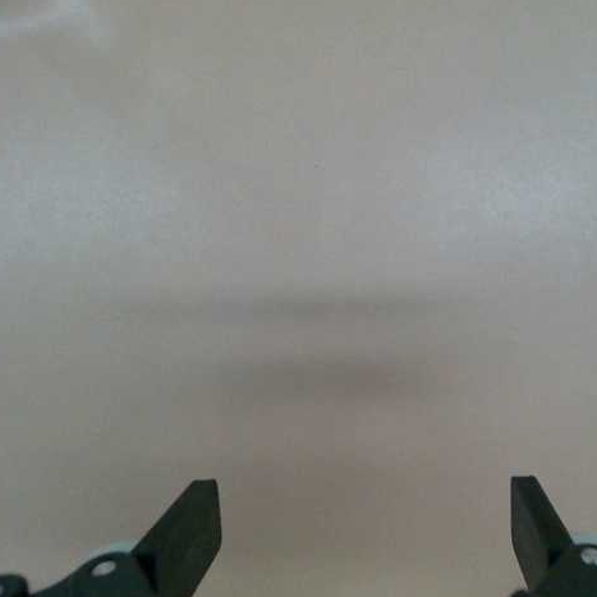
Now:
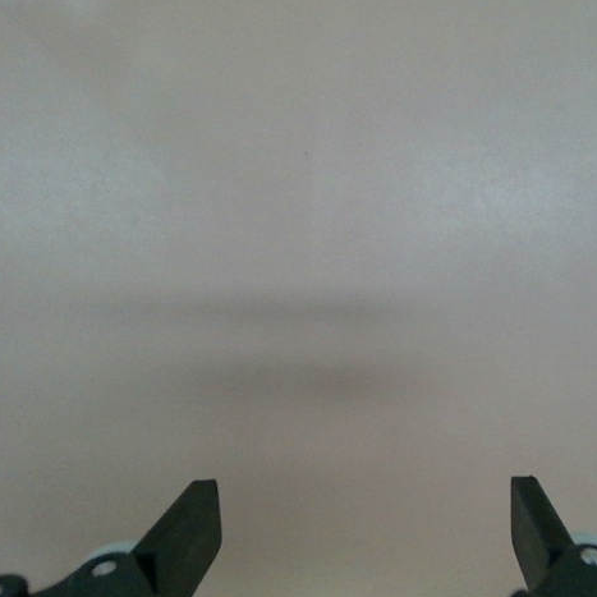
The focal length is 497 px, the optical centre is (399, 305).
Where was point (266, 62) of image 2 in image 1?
[274, 78]
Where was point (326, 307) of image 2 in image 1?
[340, 317]
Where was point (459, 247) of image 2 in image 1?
[471, 254]
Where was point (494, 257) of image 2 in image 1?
[506, 263]
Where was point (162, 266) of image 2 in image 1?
[182, 282]
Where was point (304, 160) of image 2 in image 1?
[314, 173]
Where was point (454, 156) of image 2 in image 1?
[463, 163]
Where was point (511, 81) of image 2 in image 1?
[518, 84]
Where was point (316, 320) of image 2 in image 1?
[331, 330]
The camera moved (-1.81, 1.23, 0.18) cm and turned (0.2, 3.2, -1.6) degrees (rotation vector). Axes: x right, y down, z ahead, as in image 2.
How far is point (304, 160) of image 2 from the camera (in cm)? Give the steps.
Same point in image 1: (314, 173)
Lens distortion: small
Without the rotation = (314, 173) rotated by (-0.2, -3.2, 1.6) degrees = (289, 171)
Shift in x = 289 - 304 = -15 px
Pixels from centre = 289 - 399 = -110 px
Depth = (focal length * move right - pixels from centre * move ahead) / shift = (497 * (-1.81) - (-110) * 0.18) / (-15) = (-899.57 - (-19.8)) / (-15) = -879.77 / (-15) = 58.7 cm
